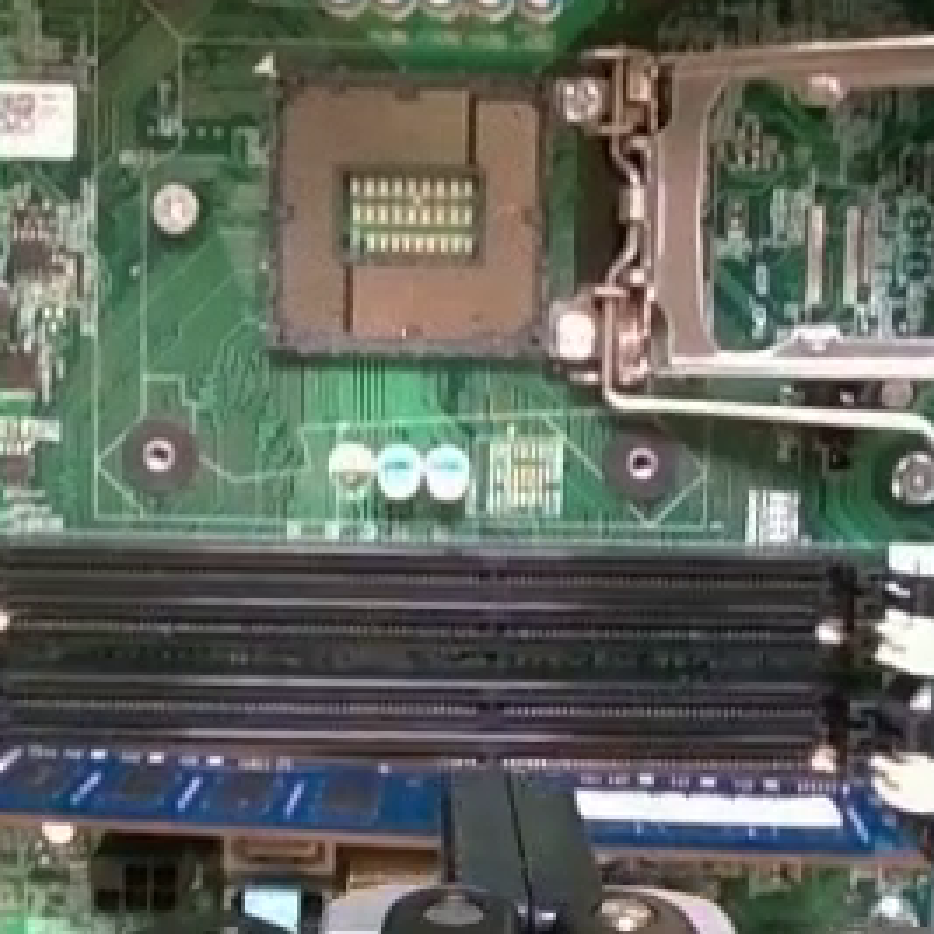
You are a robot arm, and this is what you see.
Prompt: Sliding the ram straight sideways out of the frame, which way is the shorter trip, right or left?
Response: left

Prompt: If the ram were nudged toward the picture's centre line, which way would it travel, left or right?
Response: right

